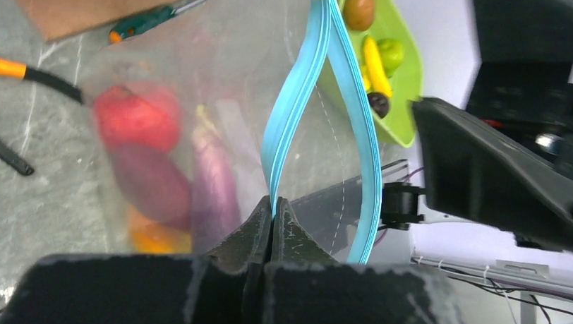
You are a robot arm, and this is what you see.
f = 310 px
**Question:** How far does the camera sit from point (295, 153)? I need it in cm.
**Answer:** Roughly 53.1 cm from the viewpoint.

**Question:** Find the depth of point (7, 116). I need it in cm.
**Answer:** Point (7, 116) sits about 26.9 cm away.

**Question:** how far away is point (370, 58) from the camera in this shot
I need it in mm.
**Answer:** Point (370, 58) sits about 688 mm away.

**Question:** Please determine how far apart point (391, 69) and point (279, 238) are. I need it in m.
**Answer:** That's roughly 0.730 m.

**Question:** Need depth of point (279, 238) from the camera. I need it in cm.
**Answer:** Point (279, 238) sits about 9.2 cm away.

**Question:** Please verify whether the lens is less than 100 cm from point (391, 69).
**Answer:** Yep.

